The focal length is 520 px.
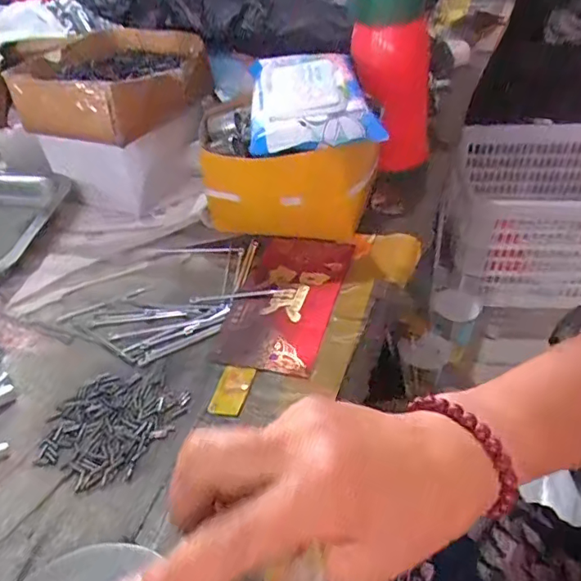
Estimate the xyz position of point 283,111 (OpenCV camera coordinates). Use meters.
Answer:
(-0.006, -0.155, 0.456)

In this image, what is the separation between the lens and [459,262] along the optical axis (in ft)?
3.975

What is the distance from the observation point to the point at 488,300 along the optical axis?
4.198 feet

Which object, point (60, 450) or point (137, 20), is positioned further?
point (137, 20)

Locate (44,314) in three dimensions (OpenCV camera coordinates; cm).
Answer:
(-22.6, 2.2, 48.3)

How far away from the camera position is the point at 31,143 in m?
0.595

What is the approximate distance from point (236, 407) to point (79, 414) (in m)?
0.118

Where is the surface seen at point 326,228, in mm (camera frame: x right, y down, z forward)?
(36, -63, 535)

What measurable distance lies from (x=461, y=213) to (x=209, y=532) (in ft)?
3.431

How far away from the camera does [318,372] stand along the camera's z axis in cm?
39.6

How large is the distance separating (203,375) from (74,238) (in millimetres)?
261

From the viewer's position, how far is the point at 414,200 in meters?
0.681

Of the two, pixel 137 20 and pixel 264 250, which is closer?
pixel 264 250

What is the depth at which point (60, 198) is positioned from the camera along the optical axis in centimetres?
60.2

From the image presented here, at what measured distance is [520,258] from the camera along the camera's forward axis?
1257 millimetres

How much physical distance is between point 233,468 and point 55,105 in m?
0.438

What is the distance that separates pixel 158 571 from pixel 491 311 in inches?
48.03

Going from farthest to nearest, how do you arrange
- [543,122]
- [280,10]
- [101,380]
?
[543,122], [280,10], [101,380]

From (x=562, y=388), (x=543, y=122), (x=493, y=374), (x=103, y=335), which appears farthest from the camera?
(x=543, y=122)

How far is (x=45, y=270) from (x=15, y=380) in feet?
0.474

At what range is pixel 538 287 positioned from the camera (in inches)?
50.87

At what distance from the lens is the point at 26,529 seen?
0.328 metres

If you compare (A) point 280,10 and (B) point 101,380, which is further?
(A) point 280,10
